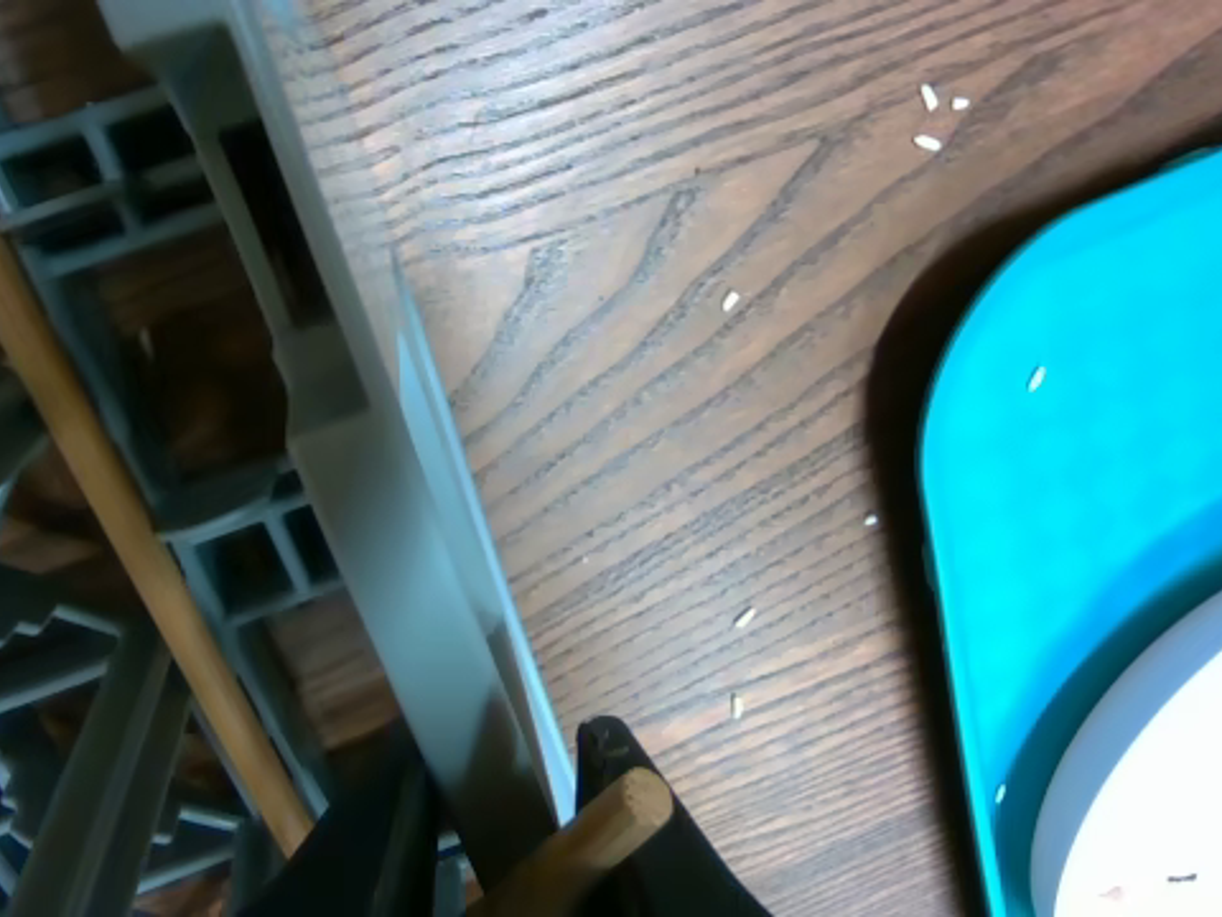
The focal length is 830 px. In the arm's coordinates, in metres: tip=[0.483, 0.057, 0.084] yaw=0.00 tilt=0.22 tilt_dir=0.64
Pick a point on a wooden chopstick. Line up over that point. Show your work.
Wooden chopstick: pixel (596, 829)
Where the gripper would land: (431, 487)
Offset right in the picture ~ 0.004 m
Offset up in the picture ~ 0.011 m, ignoring height (the point only appears below the landing spot because of the viewpoint)
Picture right, in the arm's axes = (cos(yaw), sin(yaw)) = (cos(0.00), sin(0.00)) = (1.000, 0.000)
Picture up, in the arm's axes = (-sin(yaw), cos(yaw)) = (0.000, 1.000)
Move = offset right * picture right + offset up * picture up = 0.004 * (1.000, 0.000) + 0.011 * (0.000, 1.000) = (0.004, 0.011) m
New position = tip + move = (0.483, 0.057) + (0.004, 0.011) = (0.487, 0.068) m
Distance to move = sqrt(0.004**2 + 0.011**2) = 0.012 m
Lined up already (within 0.02 m)? 0.012 < 0.02, so yes
